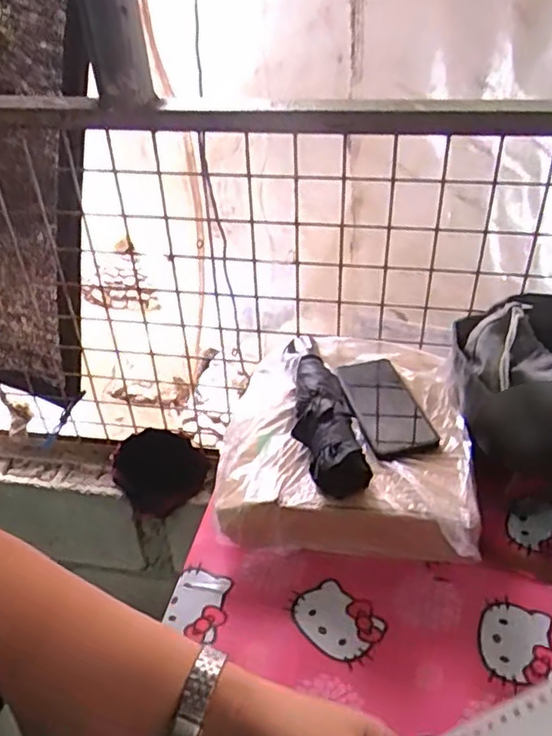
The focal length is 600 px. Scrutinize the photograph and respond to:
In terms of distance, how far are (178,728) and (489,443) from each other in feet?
1.606

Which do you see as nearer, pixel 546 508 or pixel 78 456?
pixel 546 508

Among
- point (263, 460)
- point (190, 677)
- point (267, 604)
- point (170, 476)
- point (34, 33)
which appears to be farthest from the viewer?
point (170, 476)

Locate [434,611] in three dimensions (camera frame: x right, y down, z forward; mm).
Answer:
(159, 243, 598)

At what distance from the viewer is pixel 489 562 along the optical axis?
2.103ft

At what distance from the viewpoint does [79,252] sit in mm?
818

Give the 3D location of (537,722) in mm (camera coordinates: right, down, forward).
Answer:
(146, 198, 336)

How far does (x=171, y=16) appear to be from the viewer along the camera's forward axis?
1126 mm

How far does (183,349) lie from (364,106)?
41.9 centimetres

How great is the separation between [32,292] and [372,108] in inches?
22.57

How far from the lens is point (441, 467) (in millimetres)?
654

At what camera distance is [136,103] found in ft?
2.105

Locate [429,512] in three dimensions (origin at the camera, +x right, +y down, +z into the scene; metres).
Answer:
(0.154, 0.145, 0.599)

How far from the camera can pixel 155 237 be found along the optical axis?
76.2 cm

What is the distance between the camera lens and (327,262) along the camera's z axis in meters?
0.748

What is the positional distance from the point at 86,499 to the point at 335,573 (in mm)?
522

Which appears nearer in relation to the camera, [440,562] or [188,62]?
[440,562]

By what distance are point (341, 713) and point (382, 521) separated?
28.4cm

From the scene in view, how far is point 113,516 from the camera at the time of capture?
3.256 feet

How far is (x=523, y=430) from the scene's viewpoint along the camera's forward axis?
26.33 inches

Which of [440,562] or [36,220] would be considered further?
[36,220]

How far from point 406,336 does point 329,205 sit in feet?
0.730

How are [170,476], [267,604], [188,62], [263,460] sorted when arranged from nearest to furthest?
[267,604] → [263,460] → [170,476] → [188,62]
